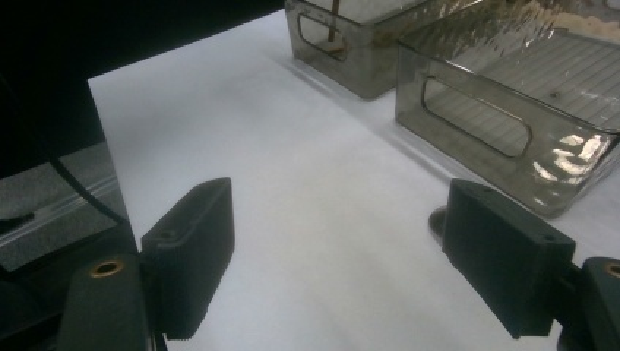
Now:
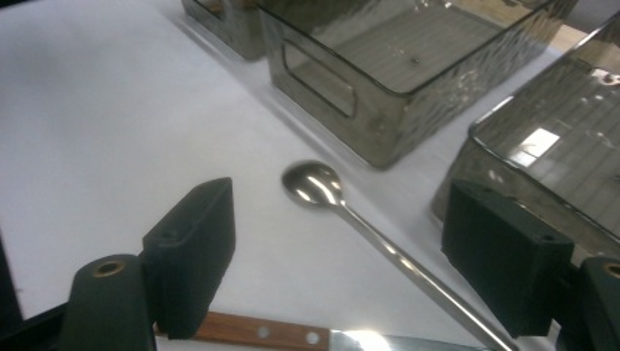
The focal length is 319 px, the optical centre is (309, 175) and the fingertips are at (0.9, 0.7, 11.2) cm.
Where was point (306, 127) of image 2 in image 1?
[444, 168]
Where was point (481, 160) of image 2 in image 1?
out of view
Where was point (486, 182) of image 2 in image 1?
out of view
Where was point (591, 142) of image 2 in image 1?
out of view
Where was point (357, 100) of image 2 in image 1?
[532, 138]
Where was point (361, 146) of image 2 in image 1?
[521, 191]
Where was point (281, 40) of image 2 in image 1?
[423, 76]
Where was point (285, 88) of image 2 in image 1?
[414, 126]
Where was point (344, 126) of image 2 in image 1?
[495, 167]
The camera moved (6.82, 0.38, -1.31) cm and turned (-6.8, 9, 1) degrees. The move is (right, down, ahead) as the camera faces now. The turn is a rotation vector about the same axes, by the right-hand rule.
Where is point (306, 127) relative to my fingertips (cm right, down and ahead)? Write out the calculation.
Match in image 1: (444, 168)
Lens distortion: small
Without the rotation = (444, 168) rotated by (6.8, -9, -1) degrees = (389, 129)
Parallax in x = 389 - 306 = 83 px
Pixels from centre = 389 - 309 = 80 px
Depth = (focal length * move right - pixels from centre * move ahead) / parallax = (319 * 6.82 - 80 * (-1.31)) / 83 = (2175.58 - (-104.8)) / 83 = 2280.38 / 83 = 27.5 cm
Right of the camera = (x - centre x) * depth / focal length = (306 - 309) * 27.5 / 319 = -0.3 cm
Down from the camera = (y - centre y) * depth / focal length = (127 - 175) * 27.5 / 319 = -4.1 cm
Offset = (right, down, depth) - fingertips = (-0.3, -4.1, 27.5) - (0.9, 0.7, 11.2) = (-1.2, -4.8, 16.3) cm
Between the fingers? no
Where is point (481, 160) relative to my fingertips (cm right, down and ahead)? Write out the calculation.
Match in image 1: out of view, so can't triangulate
Depth: about 16.1 cm
Right of the camera = (x - centre x) * depth / focal length = (481 - 309) * 16.1 / 319 = 8.7 cm
Down from the camera = (y - centre y) * depth / focal length = (160 - 175) * 16.1 / 319 = -0.8 cm
Offset = (right, down, depth) - fingertips = (8.7, -0.8, 16.1) - (0.9, 0.7, 11.2) = (7.8, -1.5, 4.9) cm
Between the fingers? no
